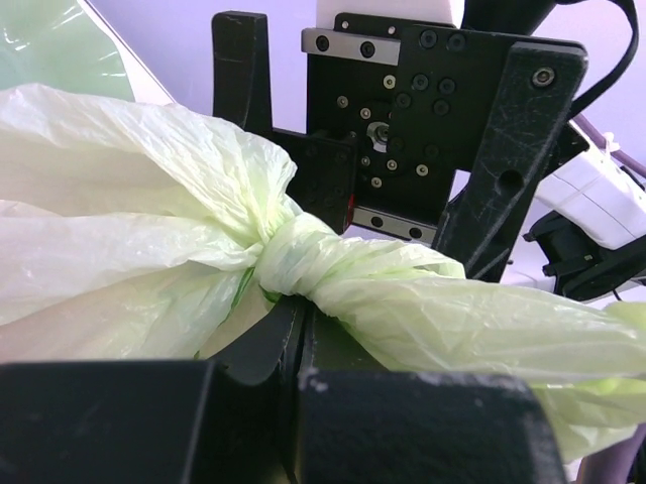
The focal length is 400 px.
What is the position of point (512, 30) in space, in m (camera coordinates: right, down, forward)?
(0.089, -0.101, 0.183)

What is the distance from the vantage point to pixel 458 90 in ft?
0.48

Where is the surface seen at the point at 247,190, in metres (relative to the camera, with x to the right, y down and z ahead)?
(-0.023, -0.018, 0.127)

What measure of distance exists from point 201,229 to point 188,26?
568 mm

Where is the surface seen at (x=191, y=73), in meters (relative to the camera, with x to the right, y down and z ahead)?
(-0.201, -0.269, 0.611)

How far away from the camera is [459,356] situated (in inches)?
3.70

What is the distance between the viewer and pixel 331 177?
0.617 feet

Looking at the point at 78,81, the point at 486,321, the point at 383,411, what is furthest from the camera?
the point at 78,81

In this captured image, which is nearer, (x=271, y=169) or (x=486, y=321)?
(x=486, y=321)

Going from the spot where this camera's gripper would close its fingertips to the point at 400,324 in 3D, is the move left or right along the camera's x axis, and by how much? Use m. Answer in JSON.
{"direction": "right", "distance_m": 0.025}

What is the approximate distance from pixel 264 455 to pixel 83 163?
106 millimetres

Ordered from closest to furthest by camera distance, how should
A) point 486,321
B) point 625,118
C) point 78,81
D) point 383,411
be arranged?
point 383,411
point 486,321
point 78,81
point 625,118

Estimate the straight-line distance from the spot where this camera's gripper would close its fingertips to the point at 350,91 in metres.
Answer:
0.09

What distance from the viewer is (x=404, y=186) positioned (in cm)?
18.2

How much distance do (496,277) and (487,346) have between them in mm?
68

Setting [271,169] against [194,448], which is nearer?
[194,448]

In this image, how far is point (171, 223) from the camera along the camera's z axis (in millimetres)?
121

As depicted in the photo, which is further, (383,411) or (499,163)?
(499,163)

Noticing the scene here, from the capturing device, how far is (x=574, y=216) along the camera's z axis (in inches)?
13.35

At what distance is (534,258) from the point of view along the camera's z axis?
440 millimetres

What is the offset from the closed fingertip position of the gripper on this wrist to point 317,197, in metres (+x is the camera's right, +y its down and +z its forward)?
(0.003, -0.041, 0.047)

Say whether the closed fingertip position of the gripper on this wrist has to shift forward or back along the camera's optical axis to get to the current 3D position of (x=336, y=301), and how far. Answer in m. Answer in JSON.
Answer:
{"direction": "back", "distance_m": 0.043}

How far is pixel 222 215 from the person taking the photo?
0.405 feet

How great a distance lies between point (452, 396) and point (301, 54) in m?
0.64

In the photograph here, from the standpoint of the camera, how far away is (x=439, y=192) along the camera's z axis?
0.571ft

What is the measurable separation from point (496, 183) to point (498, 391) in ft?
0.38

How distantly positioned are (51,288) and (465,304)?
0.12 m
